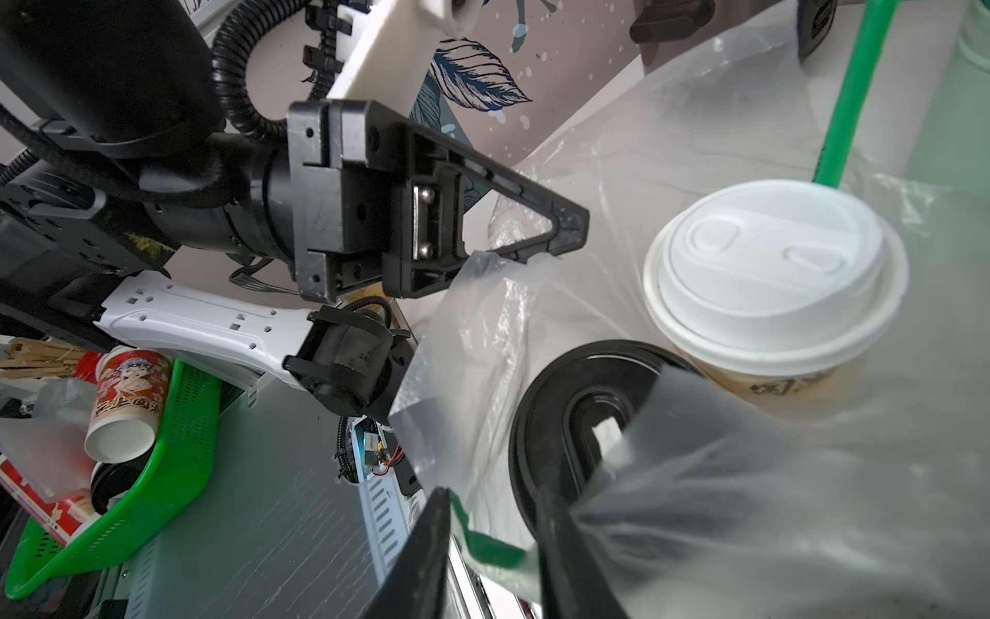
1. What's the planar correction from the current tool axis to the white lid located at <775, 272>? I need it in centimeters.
10 right, then 4 up
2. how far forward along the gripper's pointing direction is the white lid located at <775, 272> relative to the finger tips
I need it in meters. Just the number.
0.05
